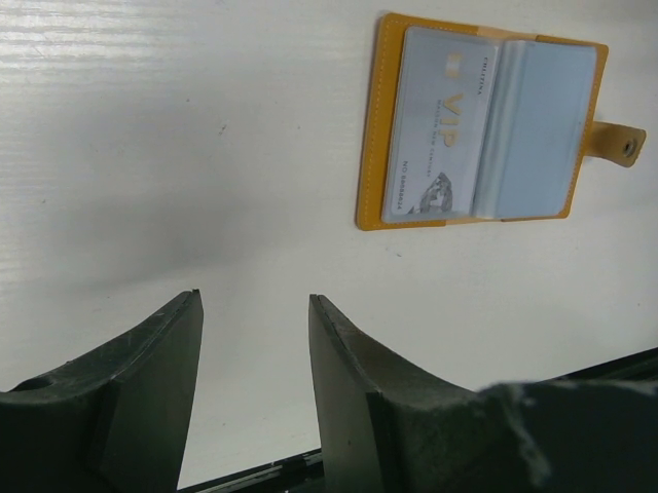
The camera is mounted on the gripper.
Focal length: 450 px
### Which of the gripper's sides, left or right, faces away from the silver VIP card located at (x=450, y=59) from the wrist camera's view?
left

### Is less or more of the card holder located at (x=483, y=134) found on the photo's left half than on its right half?
less

